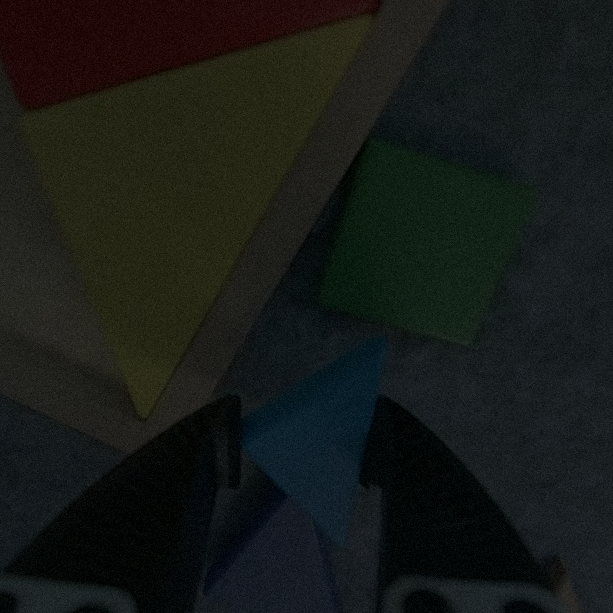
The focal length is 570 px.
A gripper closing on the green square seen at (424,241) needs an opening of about 1.4in.
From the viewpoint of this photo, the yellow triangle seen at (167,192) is 4.5in away.
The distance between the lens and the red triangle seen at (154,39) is 4.1in.
